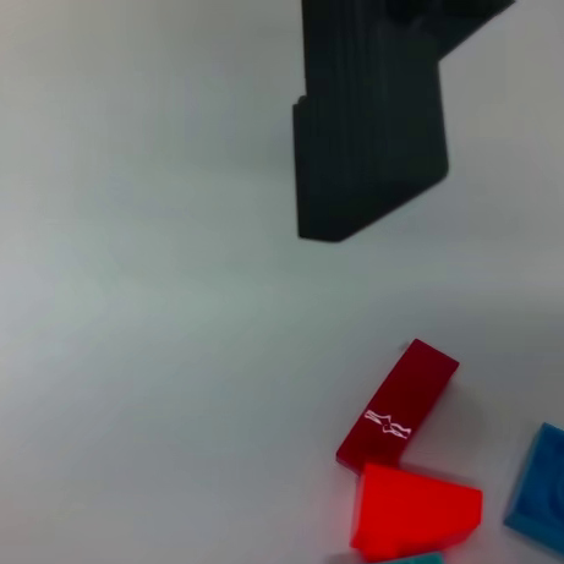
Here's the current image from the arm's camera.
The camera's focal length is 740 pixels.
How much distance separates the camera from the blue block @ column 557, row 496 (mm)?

The blue block @ column 557, row 496 sits about 204mm away.

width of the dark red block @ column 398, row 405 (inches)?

Approximately 0.6in.

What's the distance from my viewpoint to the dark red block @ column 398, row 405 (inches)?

The dark red block @ column 398, row 405 sits about 8.6in away.

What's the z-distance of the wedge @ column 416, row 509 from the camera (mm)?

That's 197mm.

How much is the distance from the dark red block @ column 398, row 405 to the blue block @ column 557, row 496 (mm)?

About 48mm apart.

